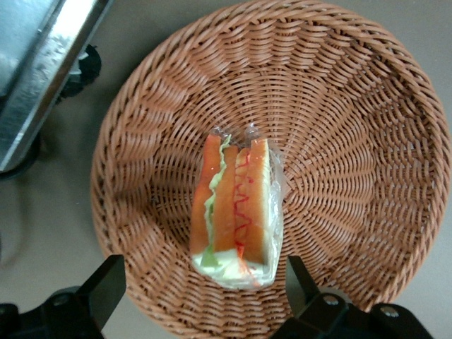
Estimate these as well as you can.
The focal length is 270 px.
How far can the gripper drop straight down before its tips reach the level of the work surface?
107 mm.
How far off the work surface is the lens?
257 mm.
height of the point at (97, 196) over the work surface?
52 mm.
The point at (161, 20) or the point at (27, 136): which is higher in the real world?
The point at (27, 136).
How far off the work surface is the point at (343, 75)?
27 mm.
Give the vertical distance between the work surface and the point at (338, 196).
21 mm.
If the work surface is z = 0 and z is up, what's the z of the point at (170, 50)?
54 mm.
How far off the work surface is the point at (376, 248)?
33 mm.
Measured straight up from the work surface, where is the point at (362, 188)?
19 mm.
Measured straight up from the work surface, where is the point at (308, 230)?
18 mm.
